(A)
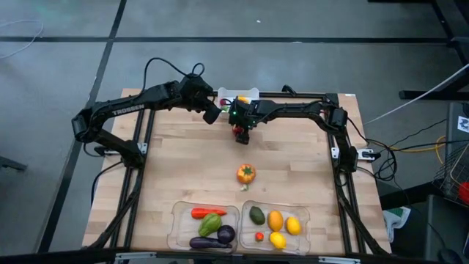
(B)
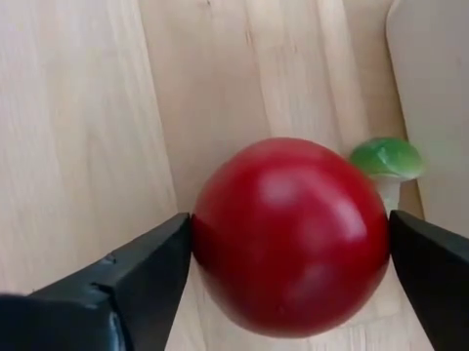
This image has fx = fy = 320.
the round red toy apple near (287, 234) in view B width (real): 5.6cm
